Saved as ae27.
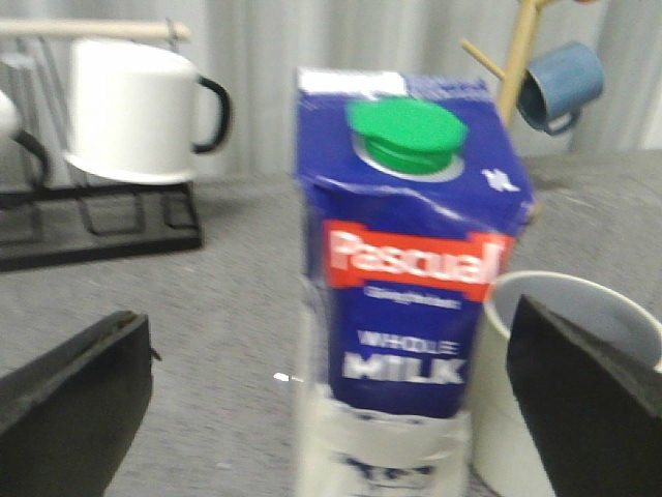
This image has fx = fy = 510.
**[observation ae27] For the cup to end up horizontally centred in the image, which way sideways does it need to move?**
Right.

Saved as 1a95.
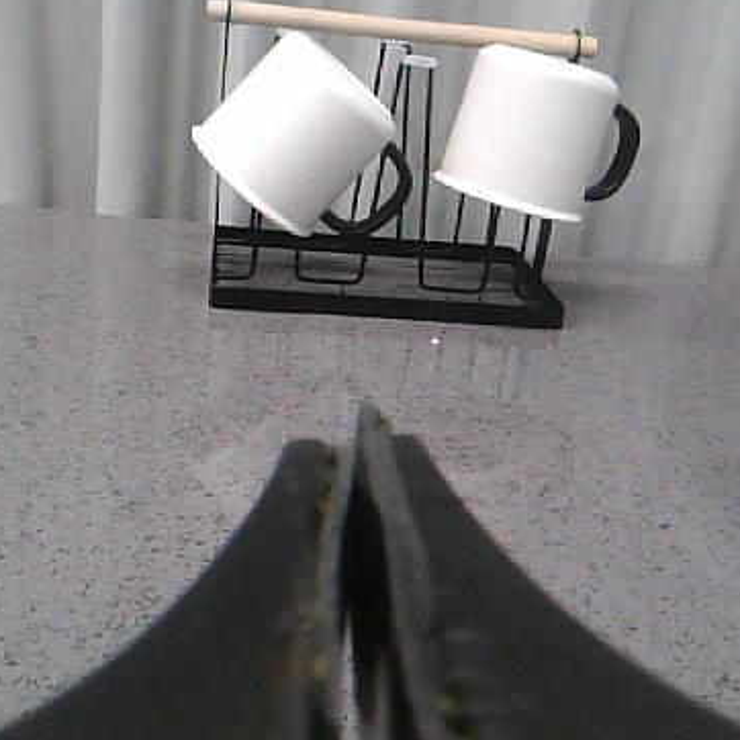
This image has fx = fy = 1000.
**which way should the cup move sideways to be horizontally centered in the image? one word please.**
Left.

